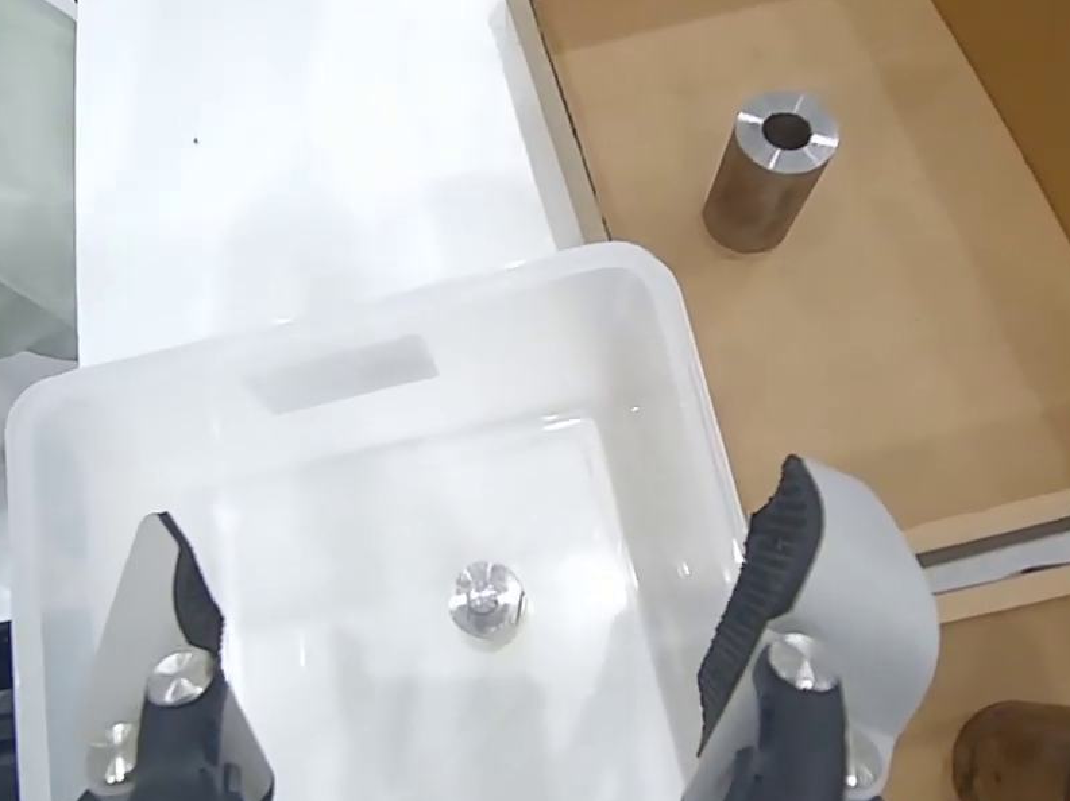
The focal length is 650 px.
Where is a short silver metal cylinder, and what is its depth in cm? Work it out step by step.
Position in the image: (780, 146)
Edge pixels: (726, 147), (808, 193)
Size in the image = sqrt((808 - 726)^2 + (193 - 147)^2) = 94 px
True size ≈ 3.6 cm
Distance = focal length * true size / size in the image = 650 * 3.6 / 94 = 24.9 cm
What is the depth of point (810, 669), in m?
0.082
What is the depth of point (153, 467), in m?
0.243
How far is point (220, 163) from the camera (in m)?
0.318
